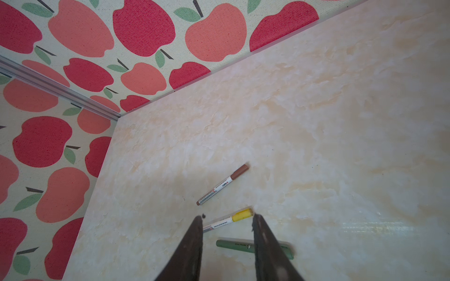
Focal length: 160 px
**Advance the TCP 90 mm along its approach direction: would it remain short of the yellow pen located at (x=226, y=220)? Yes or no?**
yes

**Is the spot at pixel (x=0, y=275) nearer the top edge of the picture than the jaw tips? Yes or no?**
no

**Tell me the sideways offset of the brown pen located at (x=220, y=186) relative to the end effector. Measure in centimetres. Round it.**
1 cm to the left

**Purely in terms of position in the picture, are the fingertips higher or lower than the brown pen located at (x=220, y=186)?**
lower

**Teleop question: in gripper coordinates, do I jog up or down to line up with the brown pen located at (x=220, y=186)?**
down

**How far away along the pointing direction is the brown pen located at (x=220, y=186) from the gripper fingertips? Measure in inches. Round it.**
8 in

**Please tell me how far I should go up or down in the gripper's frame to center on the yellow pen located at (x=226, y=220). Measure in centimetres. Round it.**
19 cm down

